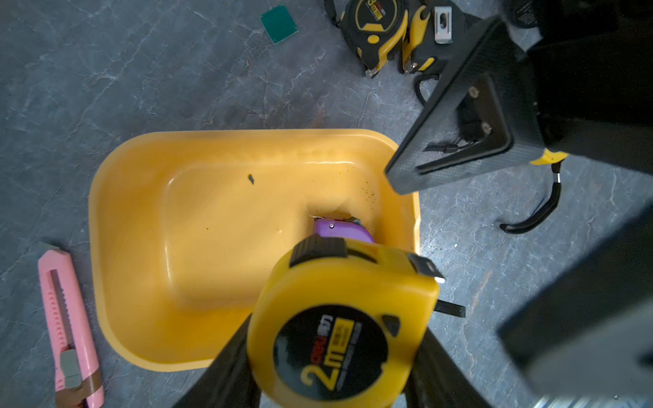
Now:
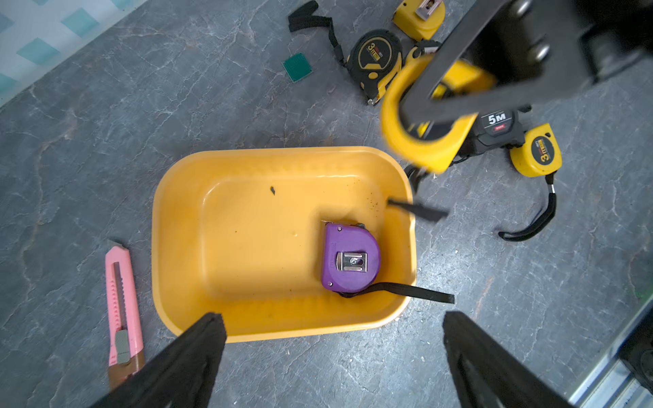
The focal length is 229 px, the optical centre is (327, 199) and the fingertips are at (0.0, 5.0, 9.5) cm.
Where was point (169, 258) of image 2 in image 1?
[118, 265]
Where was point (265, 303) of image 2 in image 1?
[245, 310]
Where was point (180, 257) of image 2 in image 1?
[136, 263]
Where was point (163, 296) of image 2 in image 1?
[110, 312]
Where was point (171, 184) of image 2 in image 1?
[115, 173]
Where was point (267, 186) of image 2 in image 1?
[244, 174]
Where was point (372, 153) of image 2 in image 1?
[370, 137]
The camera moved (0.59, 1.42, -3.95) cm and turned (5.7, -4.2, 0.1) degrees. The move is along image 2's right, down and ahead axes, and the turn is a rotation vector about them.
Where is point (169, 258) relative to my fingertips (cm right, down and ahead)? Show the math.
In image 1: (118, 265)
Lens distortion: small
Without the rotation = (118, 265) rotated by (-5.7, 4.2, -0.1) degrees = (141, 286)
Disparity in x = 141 − 169 = -28 px
Pixels from centre = 141 − 327 = -186 px
Depth = (focal length × move right − pixels from centre × move ahead) ÷ disparity = (229 × 0.59 − (-186) × (-3.95)) ÷ (-28) = (135.11 − 734.7) ÷ (-28) = -599.59 ÷ (-28) = 21.4 cm
Right of the camera ≈ -14.9 cm
Down from the camera ≈ 5.2 cm
From the fingertips = (right, down, depth) − fingertips = (-14.9, 5.2, 21.4) − (0.0, 5.0, 9.5) = (-14.9, 0.2, 11.9) cm
Would closing now pinch that exact spot? no
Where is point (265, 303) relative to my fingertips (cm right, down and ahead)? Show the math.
In image 1: (245, 310)
Lens distortion: small
Without the rotation = (245, 310) rotated by (-5.7, 4.2, -0.1) degrees = (260, 337)
Disparity in y = 337 − 303 = 34 px
Pixels from centre = 337 − 199 = 138 px
Depth = (focal length × move down − pixels from centre × move ahead) ÷ disparity = (229 × 1.42 − 138 × (-3.95)) ÷ 34 = (325.18 − (-545.1)) ÷ 34 = 870.28 ÷ 34 = 25.6 cm
Right of the camera ≈ -7.0 cm
Down from the camera ≈ 10.9 cm
From the fingertips = (right, down, depth) − fingertips = (-7.0, 10.9, 25.6) − (0.0, 5.0, 9.5) = (-7.0, 5.9, 16.1) cm
Would closing now pinch that exact spot? no
